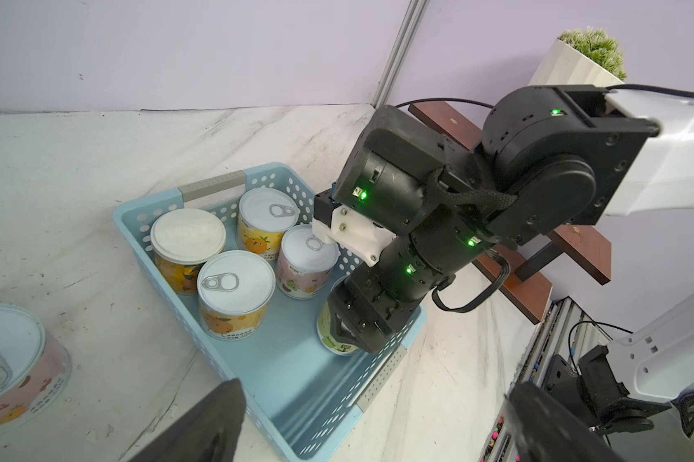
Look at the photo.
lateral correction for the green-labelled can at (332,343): left
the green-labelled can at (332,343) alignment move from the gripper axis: 0.060 m left, 0.173 m down
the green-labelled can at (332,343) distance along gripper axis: 0.190 m
